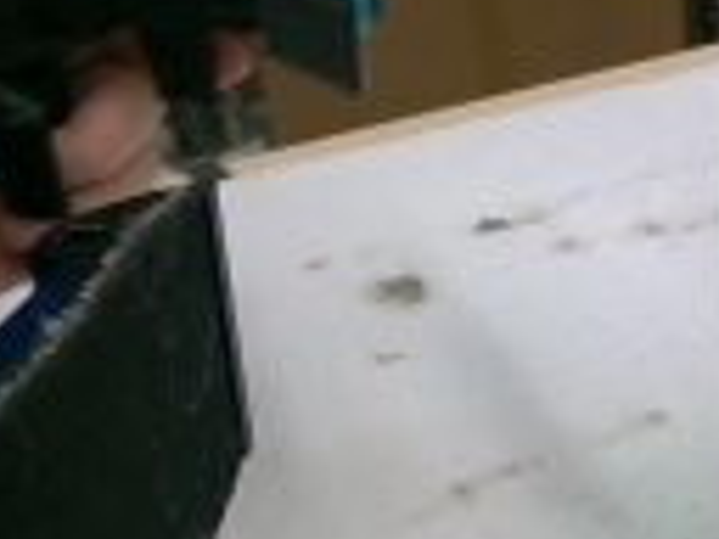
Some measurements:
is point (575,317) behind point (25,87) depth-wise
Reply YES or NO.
YES

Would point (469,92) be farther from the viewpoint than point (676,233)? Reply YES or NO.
YES

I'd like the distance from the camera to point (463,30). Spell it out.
two hundred four centimetres

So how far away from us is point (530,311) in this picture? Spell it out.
forty-seven centimetres

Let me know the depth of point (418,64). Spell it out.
two hundred five centimetres

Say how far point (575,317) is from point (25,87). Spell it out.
twenty-one centimetres

